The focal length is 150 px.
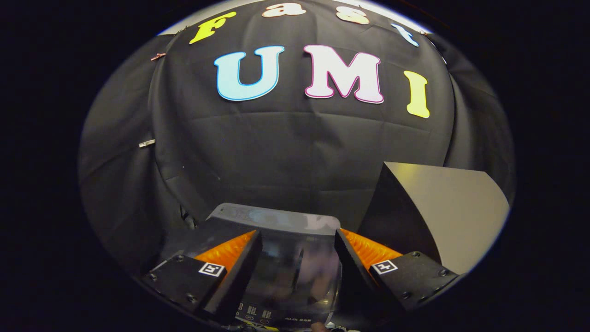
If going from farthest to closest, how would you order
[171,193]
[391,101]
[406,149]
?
[171,193]
[406,149]
[391,101]

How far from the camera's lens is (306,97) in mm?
539

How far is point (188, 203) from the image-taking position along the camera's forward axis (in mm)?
809

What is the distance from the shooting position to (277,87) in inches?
20.46

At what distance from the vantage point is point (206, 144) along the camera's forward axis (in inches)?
24.54

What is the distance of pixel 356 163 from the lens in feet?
2.176

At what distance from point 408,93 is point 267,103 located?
673 millimetres

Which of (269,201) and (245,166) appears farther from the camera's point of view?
(269,201)

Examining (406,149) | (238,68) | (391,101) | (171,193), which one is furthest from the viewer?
(171,193)

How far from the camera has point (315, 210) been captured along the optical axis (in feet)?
2.596

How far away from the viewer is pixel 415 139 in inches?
23.05

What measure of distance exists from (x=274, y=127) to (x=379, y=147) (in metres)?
0.484

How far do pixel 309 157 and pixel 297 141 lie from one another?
0.095 meters

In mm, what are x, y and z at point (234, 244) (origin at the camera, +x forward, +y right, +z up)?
(111, -57, -73)

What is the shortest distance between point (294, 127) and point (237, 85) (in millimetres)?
344

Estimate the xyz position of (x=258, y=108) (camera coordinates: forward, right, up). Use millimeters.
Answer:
(559, -169, 305)

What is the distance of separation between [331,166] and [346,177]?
10.4 centimetres

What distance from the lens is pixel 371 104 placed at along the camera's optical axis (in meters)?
0.538

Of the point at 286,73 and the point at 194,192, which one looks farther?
the point at 194,192

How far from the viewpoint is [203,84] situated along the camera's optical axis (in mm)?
490

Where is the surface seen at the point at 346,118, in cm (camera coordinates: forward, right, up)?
(57.4, 19.8, 25.7)

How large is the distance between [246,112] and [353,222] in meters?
0.897

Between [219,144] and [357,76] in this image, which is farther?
[219,144]
